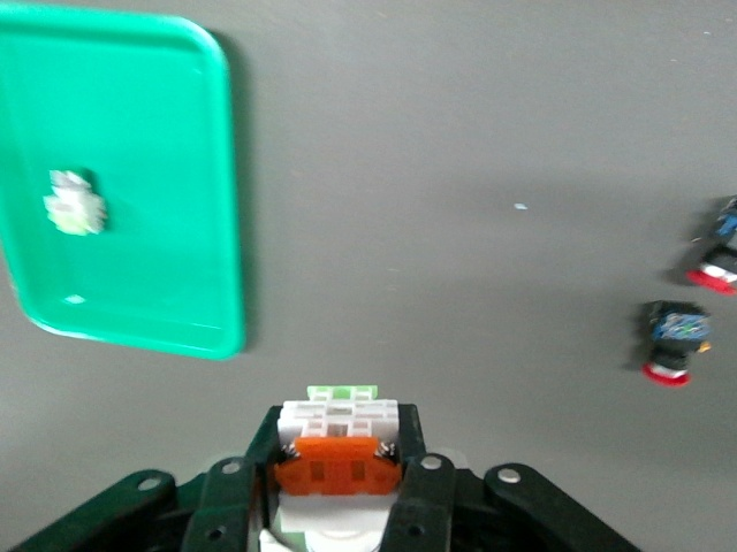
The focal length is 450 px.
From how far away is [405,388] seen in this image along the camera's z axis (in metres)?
0.50

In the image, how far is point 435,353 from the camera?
0.48 meters

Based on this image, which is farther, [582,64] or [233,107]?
[233,107]

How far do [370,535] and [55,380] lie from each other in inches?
24.36

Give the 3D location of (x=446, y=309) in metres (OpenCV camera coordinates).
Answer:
(0.075, 0.029, 0.453)

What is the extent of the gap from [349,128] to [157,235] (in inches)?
9.30

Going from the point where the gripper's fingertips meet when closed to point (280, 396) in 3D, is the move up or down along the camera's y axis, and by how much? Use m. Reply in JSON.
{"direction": "down", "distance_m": 0.077}

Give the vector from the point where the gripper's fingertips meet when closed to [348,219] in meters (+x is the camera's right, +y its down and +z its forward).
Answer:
(-0.012, -0.121, 0.264)

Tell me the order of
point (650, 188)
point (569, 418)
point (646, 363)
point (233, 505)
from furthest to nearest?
point (569, 418), point (646, 363), point (650, 188), point (233, 505)

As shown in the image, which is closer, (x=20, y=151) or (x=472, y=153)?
(x=472, y=153)

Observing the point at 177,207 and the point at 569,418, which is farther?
the point at 569,418

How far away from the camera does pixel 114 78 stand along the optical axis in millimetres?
405

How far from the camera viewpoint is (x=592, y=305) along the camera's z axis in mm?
426

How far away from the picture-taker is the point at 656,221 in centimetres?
38.4

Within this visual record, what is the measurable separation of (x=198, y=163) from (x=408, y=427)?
1.221 feet

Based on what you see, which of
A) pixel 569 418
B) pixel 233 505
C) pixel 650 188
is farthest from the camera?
pixel 569 418

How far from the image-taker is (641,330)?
0.43 meters

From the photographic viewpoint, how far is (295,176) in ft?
1.37

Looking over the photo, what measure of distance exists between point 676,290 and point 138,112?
52.5cm

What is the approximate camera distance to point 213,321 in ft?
1.65

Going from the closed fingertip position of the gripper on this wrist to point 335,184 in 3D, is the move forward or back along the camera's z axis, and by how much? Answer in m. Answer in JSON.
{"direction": "forward", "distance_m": 0.251}

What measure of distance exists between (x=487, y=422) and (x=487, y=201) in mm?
257

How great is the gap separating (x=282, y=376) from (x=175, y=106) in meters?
0.31

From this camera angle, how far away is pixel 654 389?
45.3cm

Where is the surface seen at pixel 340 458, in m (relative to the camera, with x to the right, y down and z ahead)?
(-0.009, 0.050, 0.125)

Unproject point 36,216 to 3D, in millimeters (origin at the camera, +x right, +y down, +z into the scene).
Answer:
(-364, -70, 479)

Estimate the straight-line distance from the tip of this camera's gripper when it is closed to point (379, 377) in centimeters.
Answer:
34.2
